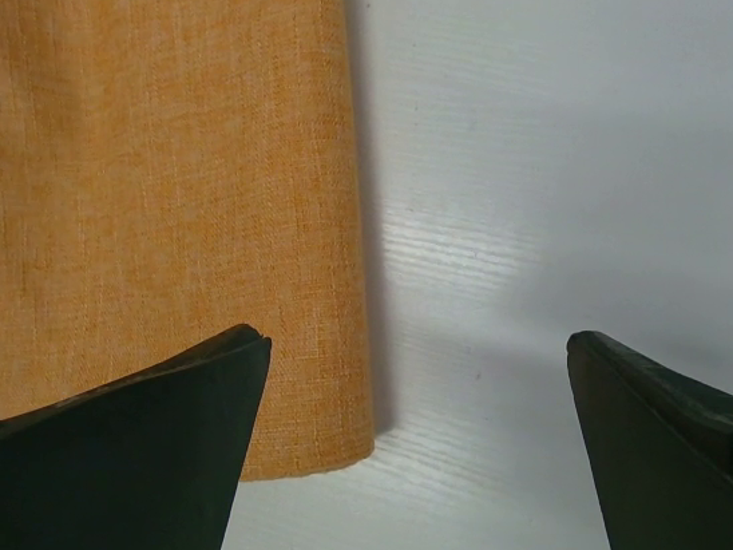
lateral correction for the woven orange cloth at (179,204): left
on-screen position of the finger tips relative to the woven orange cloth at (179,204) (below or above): below
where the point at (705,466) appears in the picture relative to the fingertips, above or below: below
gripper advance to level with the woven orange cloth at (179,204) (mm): 122
